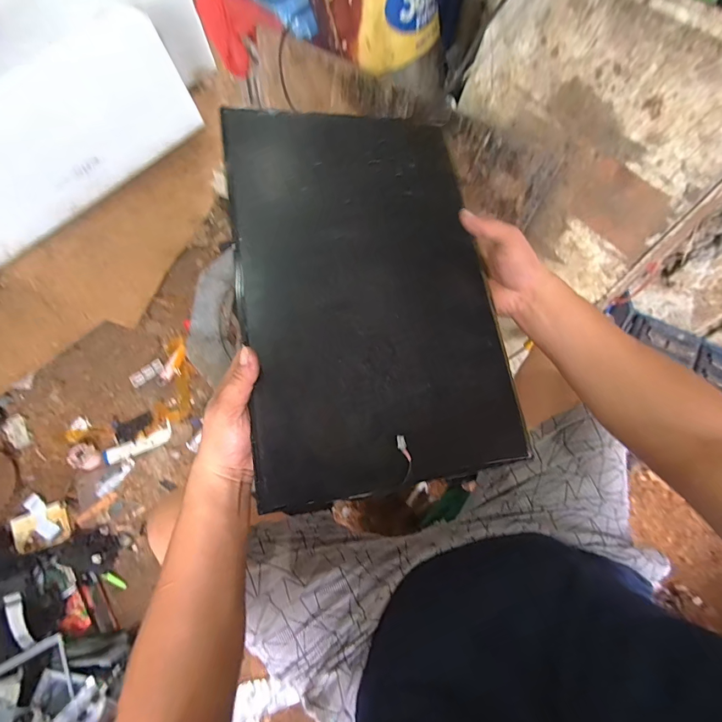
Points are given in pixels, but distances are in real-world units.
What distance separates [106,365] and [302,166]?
0.932m

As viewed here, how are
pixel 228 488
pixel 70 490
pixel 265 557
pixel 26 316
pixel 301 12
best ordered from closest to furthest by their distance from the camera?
1. pixel 228 488
2. pixel 265 557
3. pixel 301 12
4. pixel 70 490
5. pixel 26 316

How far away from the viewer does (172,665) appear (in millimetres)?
286

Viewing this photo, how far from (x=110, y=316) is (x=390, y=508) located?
94.0cm

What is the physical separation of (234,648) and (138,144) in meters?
1.492

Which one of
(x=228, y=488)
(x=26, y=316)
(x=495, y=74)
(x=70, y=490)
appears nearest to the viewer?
(x=228, y=488)

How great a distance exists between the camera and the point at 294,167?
1.348 ft

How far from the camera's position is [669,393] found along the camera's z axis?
33.5 centimetres

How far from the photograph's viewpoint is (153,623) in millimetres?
294

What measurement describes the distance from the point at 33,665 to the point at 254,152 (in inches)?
41.20

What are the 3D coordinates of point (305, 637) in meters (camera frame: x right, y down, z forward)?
(-0.061, 0.301, 0.410)

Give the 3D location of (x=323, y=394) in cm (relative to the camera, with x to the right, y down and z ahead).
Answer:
(-3.5, 3.1, 35.2)

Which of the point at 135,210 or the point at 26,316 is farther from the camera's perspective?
the point at 135,210

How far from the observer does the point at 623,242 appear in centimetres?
62.8

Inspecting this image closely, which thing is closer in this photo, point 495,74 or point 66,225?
point 495,74

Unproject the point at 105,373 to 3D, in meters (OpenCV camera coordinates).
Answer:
(-0.709, 0.034, 1.043)

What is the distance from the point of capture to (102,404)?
101.7cm

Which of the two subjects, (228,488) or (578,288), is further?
(578,288)

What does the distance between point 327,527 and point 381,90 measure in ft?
2.618

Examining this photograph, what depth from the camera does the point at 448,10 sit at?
1069 mm

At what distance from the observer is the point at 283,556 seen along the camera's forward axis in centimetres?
43.6

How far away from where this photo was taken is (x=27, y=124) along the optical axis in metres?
1.096

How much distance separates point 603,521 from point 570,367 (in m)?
0.204
